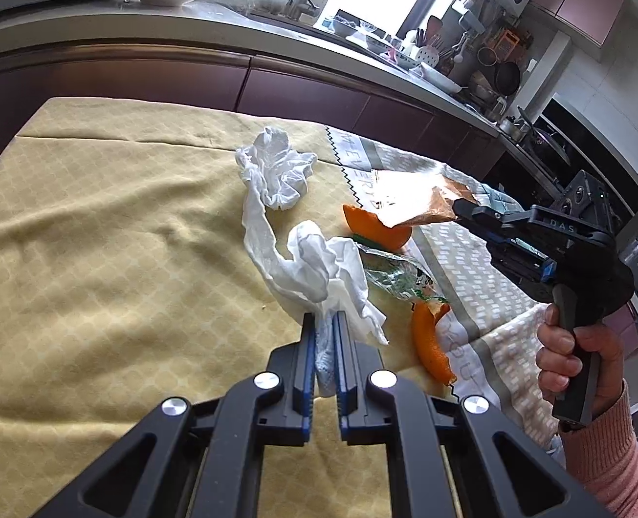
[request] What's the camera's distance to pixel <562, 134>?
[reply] roughly 1207 mm
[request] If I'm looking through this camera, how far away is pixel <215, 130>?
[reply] roughly 278 mm
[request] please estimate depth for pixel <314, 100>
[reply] roughly 585 mm
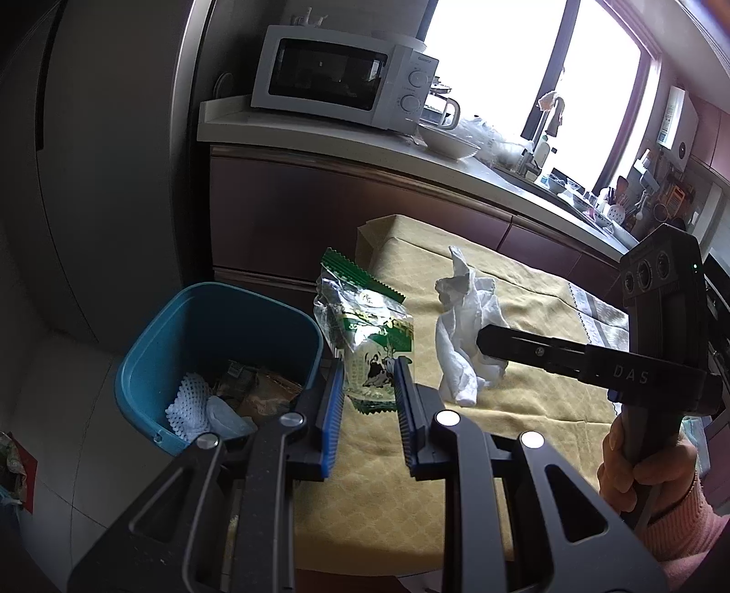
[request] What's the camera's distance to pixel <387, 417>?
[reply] roughly 186 mm
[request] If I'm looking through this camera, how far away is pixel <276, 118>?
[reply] roughly 517 mm
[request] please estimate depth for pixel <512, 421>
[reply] roughly 207 mm
